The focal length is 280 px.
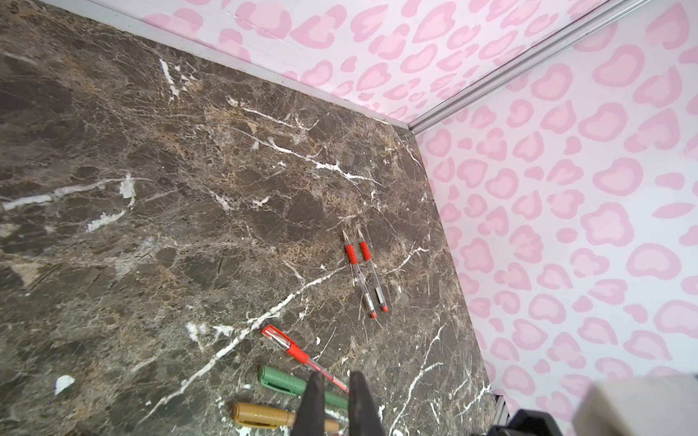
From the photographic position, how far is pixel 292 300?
0.331 m

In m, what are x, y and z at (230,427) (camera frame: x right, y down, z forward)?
(-0.108, 0.179, 0.242)

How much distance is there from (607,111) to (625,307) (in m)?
0.381

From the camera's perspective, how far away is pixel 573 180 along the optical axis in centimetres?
63.6

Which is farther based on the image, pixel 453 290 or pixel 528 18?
pixel 453 290

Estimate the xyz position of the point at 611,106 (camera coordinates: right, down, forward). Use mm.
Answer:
(526, -210, 592)

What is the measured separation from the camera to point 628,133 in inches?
22.87

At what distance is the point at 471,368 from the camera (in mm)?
648

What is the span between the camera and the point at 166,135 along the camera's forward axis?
0.899ft

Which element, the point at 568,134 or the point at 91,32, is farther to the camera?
the point at 568,134

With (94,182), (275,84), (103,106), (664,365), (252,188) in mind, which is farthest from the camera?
(664,365)

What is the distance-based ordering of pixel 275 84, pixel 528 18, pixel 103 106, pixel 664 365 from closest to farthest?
1. pixel 103 106
2. pixel 275 84
3. pixel 528 18
4. pixel 664 365

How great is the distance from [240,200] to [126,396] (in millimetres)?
192

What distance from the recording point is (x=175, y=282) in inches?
9.54

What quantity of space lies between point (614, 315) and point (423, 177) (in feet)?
1.614

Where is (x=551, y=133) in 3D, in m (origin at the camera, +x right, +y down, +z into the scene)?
(0.454, -0.176, 0.653)

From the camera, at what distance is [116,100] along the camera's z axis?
0.821ft

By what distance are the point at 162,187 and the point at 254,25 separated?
0.238 metres

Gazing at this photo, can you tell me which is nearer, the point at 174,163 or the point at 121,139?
the point at 121,139

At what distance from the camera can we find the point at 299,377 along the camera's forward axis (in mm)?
308

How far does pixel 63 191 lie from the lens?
20.3cm

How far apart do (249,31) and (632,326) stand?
0.875 meters

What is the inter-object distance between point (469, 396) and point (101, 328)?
26.23 inches
